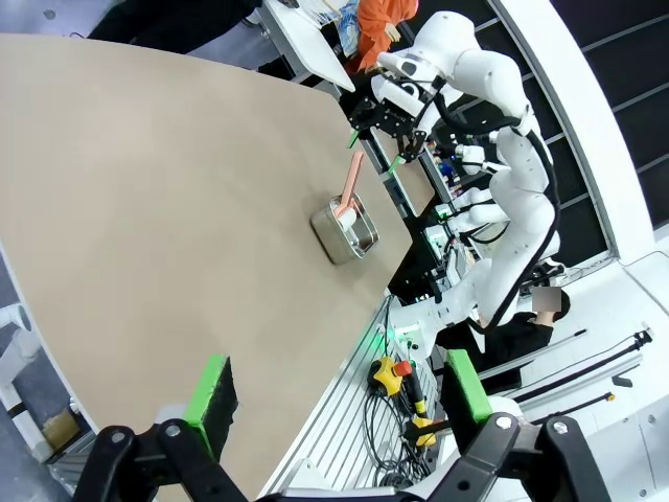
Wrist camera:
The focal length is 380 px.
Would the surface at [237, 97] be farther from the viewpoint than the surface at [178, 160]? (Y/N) Y
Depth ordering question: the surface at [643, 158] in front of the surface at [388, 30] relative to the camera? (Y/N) N
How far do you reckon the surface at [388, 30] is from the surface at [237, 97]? ~144.4 centimetres
